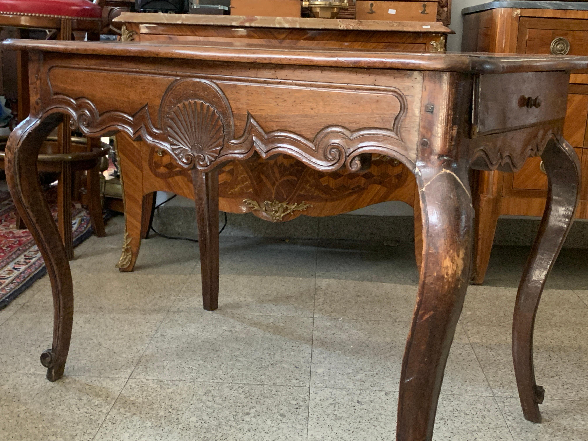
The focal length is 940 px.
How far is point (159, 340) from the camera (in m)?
2.27
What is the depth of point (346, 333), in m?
2.34
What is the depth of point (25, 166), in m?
1.96
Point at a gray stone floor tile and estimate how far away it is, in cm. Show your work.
Position in the image: (230, 348)
Opposite edges: (145, 352), (309, 348)
Size in the image = sqrt((309 - 145)^2 + (352 - 348)^2) = 164 px
Actual size: about 39.0 cm
Distance from the camera = focal length * actual size / size in the image = 940 * 39.0 / 164 = 223.5 cm
